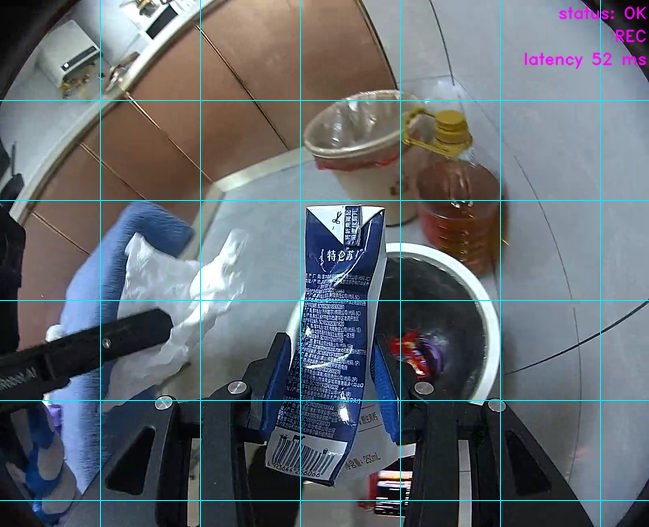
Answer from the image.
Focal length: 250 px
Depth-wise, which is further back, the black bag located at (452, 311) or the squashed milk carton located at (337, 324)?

black bag

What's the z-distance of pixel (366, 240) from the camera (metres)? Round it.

0.11

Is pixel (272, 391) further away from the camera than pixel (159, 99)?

no

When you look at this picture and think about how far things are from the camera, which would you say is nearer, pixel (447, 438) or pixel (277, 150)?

pixel (447, 438)

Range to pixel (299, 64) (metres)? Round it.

0.55

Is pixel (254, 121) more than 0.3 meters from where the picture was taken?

yes

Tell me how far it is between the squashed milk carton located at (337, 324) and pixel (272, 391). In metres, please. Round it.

0.04

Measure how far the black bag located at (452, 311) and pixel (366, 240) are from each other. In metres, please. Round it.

0.26

